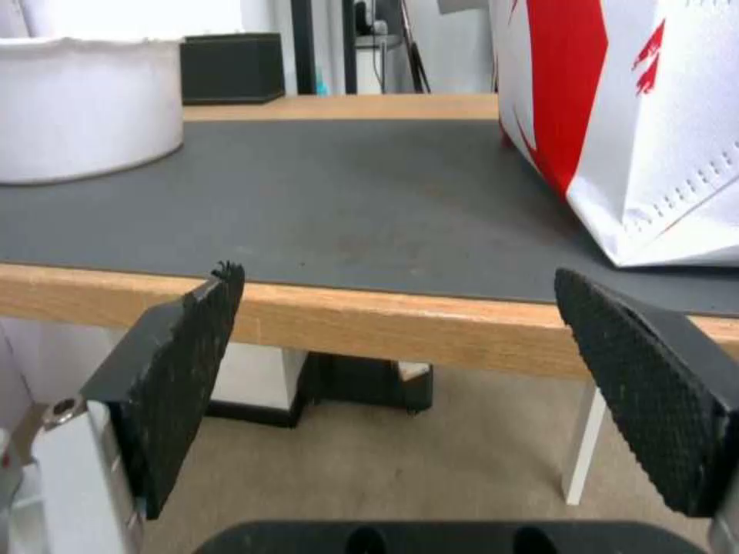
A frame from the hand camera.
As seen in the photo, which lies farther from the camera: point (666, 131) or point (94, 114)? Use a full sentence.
Of point (666, 131) and point (94, 114), the more remote from the camera is point (94, 114).
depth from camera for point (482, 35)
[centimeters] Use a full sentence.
The camera is separated from point (482, 35) by 270.4 centimeters.
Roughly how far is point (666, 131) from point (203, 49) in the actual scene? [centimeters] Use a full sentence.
From point (666, 131) to point (203, 49) it is 76.1 centimeters.
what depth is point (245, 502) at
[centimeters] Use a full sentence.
Point (245, 502) appears at a camera distance of 101.6 centimeters.
